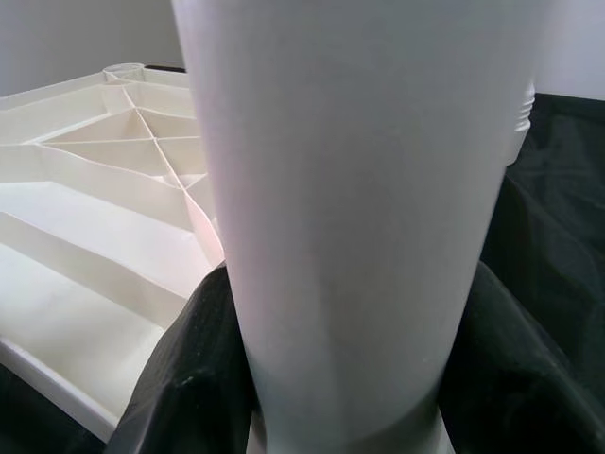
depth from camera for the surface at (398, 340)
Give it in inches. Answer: 2.1
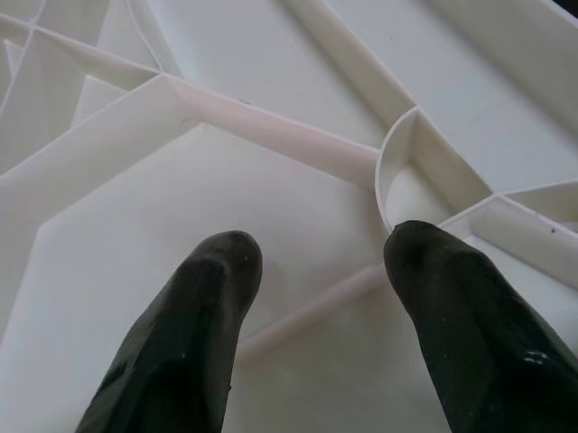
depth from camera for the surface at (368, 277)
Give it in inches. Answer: 4.4
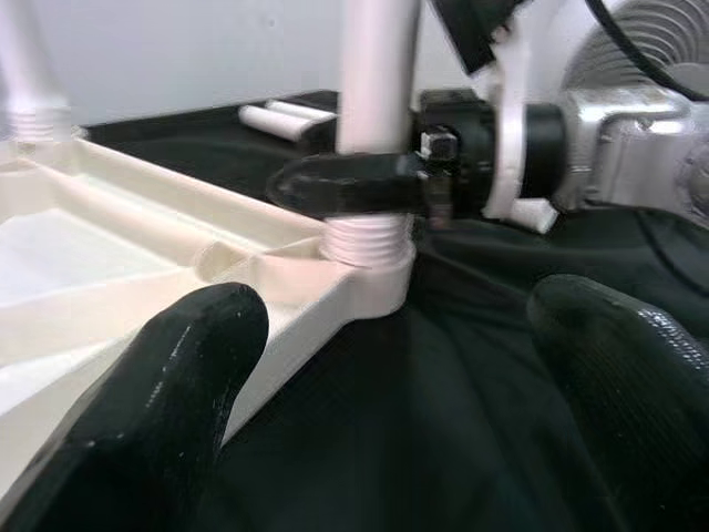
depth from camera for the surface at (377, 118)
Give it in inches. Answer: 8.0
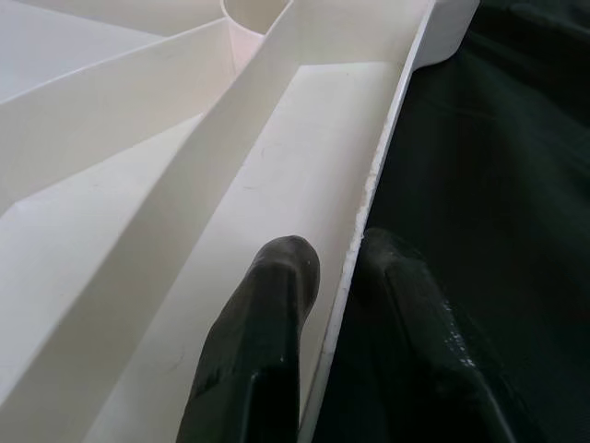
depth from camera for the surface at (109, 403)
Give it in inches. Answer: 4.9
